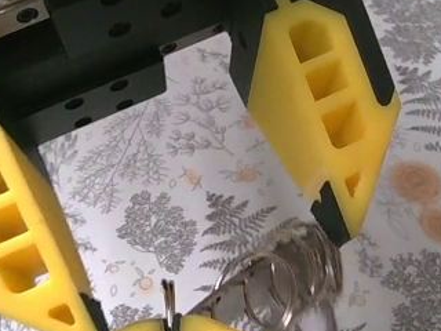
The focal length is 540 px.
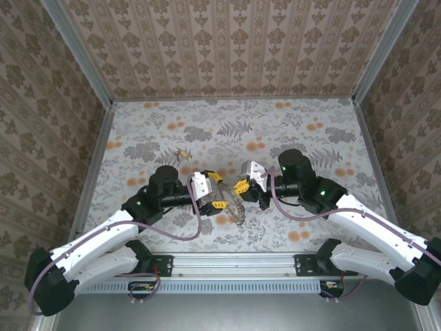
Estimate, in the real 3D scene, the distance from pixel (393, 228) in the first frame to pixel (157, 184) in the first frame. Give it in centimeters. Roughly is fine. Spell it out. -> eighteen centimetres
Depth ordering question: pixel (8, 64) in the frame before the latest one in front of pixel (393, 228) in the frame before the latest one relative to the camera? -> yep
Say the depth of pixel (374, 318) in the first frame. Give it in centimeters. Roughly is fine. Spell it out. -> thirty-seven centimetres
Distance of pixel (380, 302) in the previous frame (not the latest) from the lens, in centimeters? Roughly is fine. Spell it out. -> thirty-seven centimetres
